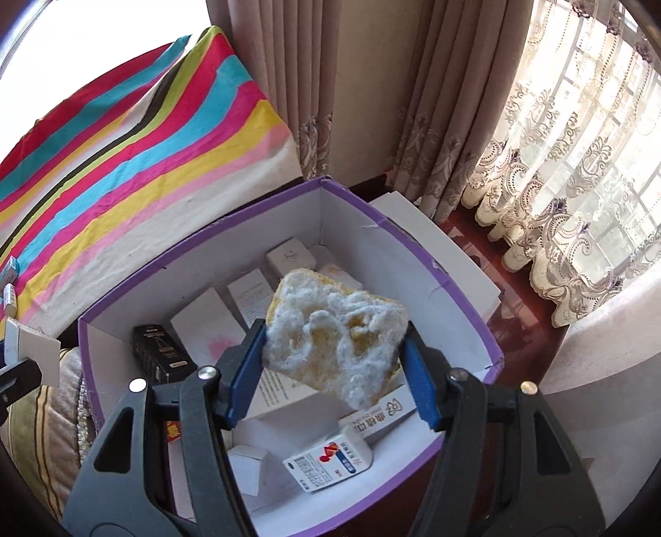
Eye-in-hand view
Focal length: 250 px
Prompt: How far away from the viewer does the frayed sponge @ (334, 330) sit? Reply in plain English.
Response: It's about 10 cm away.

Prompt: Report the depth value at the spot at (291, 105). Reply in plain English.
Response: It's about 51 cm away.

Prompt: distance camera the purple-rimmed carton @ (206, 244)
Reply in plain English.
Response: Looks like 21 cm.

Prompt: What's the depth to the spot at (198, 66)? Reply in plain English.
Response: Close to 28 cm.

